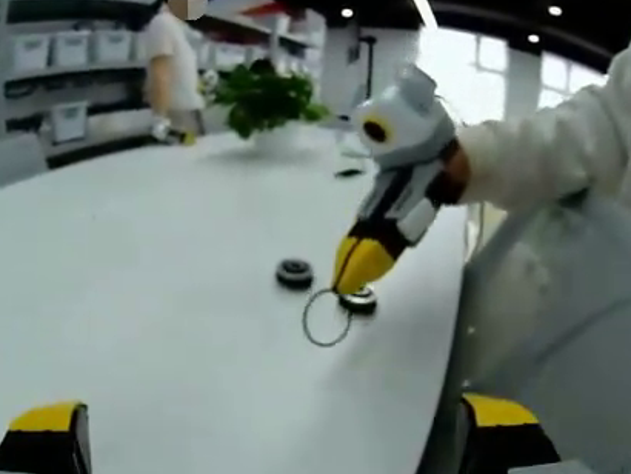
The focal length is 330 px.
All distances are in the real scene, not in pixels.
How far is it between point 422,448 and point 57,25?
3.08 metres

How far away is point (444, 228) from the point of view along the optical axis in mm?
598

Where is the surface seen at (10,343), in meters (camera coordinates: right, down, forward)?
(-0.292, 0.102, 0.200)

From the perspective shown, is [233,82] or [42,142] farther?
[42,142]

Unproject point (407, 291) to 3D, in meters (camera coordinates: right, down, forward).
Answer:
(0.113, 0.065, 0.385)

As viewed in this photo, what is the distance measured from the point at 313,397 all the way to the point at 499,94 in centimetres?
568.1

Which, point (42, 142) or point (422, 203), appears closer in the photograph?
point (422, 203)

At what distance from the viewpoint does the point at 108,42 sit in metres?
1.63

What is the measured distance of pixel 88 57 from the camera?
1.62 m

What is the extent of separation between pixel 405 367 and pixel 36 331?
36.1cm

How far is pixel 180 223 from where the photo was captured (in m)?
0.50

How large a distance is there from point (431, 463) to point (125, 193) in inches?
28.31

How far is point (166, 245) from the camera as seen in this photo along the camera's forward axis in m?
0.43

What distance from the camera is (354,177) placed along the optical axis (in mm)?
878

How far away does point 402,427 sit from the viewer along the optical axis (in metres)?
0.21

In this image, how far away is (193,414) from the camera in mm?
197
